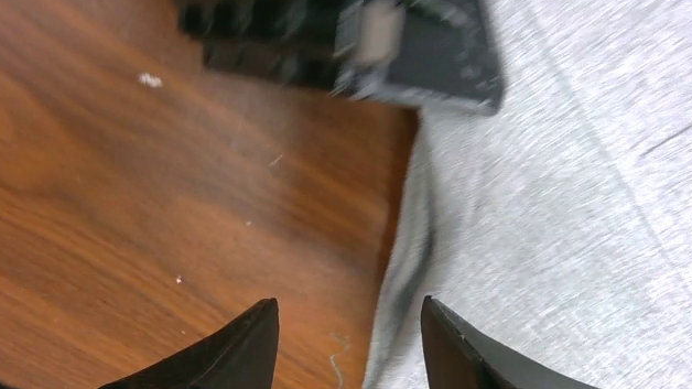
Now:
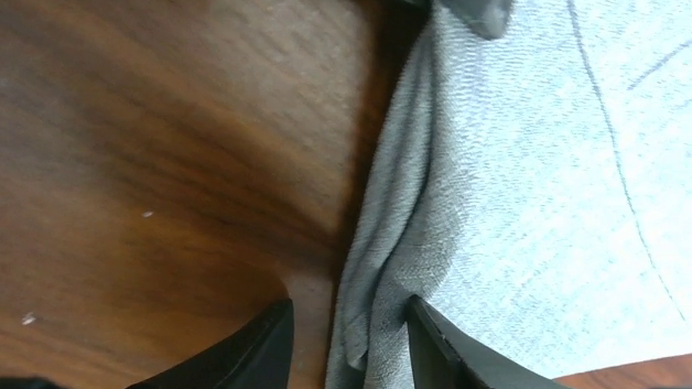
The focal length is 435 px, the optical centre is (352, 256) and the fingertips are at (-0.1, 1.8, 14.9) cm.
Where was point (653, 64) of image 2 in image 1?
[677, 129]
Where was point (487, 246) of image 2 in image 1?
[502, 274]
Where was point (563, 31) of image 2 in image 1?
[563, 106]
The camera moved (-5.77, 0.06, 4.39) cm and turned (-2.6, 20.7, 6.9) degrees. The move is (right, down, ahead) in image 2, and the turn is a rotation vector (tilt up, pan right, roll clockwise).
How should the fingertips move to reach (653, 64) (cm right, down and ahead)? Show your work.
In image 1: (677, 129)
Lens distortion: small
Without the rotation = (677, 129) rotated by (2.6, -20.7, -6.9) degrees = (465, 106)
Shift in x = 465 − 653 = -188 px
Pixels from centre = 465 − 352 = 113 px
Depth = (focal length × move right − pixels from centre × move ahead) ÷ shift = (435 × (-5.77) − 113 × 4.39) ÷ (-188) = (-2509.95 − 496.07) ÷ (-188) = -3006.02 ÷ (-188) = 16.0 cm
Right of the camera ≈ 11.3 cm
Down from the camera ≈ -7.2 cm
From the fingertips = (right, down, depth) − fingertips = (11.3, -7.2, 16.0) − (-0.1, 1.8, 14.9) = (11.4, -9.0, 1.1) cm
Between the fingers? no
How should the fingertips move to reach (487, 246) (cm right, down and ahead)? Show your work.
In image 1: (502, 274)
Lens distortion: small
Without the rotation = (502, 274) rotated by (2.6, -20.7, -6.9) degrees = (339, 246)
Shift in x = 339 − 487 = -148 px
Pixels from centre = 339 − 352 = -13 px
Depth = (focal length × move right − pixels from centre × move ahead) ÷ shift = (435 × (-5.77) − (-13) × 4.39) ÷ (-148) = (-2509.95 − (-57.07)) ÷ (-148) = -2452.88 ÷ (-148) = 16.6 cm
Right of the camera = (x − centre x) × depth ÷ focal length = (487 − 352) × 16.6 ÷ 435 = 5.2 cm
Down from the camera = (y − centre y) × depth ÷ focal length = (246 − 256) × 16.6 ÷ 435 = -0.4 cm
From the fingertips = (right, down, depth) − fingertips = (5.2, -0.4, 16.6) − (-0.1, 1.8, 14.9) = (5.3, -2.2, 1.7) cm
Between the fingers? no
